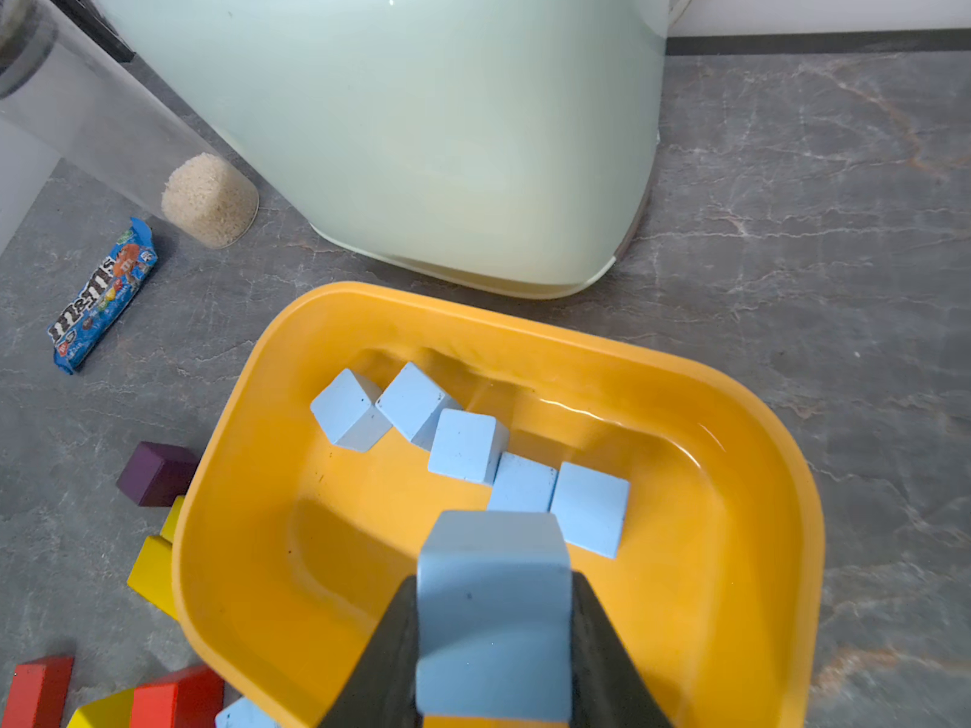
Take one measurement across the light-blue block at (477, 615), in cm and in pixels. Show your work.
Actual size ≈ 2.9 cm
Endpoints: (418, 615), (570, 617)
Apparent size = √((570 - 418)² + (617 - 615)²) = 152 px
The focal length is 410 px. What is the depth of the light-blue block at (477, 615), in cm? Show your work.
Distance = focal length · actual size / apparent size = 410 · 2.9 / 152 = 7.8 cm
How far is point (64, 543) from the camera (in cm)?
29.6
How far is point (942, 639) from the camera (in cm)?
15.4
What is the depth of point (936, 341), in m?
0.181
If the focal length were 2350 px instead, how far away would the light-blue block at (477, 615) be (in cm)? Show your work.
Distance = focal length · actual size / apparent size = 2350 · 2.9 / 152 = 44.8 cm
